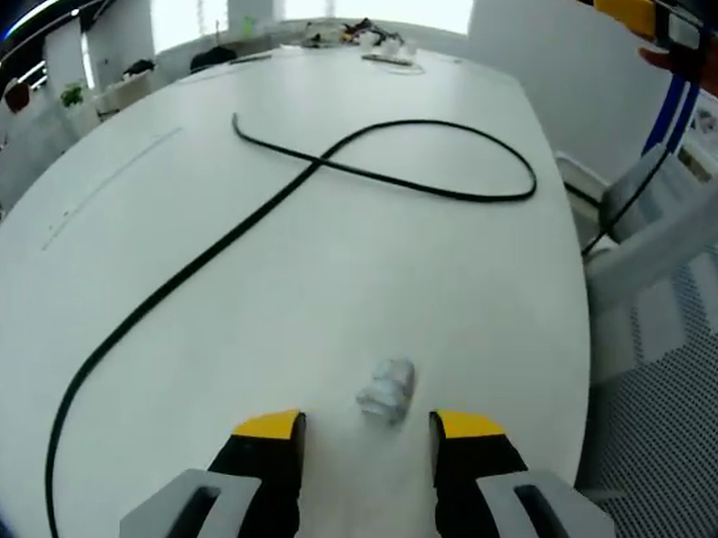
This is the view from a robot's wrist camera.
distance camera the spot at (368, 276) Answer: 17.6cm
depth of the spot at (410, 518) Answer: 8.9cm
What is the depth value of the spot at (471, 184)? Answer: 25.7cm
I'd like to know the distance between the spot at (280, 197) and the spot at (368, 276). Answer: 10.5cm
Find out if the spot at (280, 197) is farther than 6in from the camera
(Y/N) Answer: Y
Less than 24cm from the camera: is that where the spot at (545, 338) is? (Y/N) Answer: Y
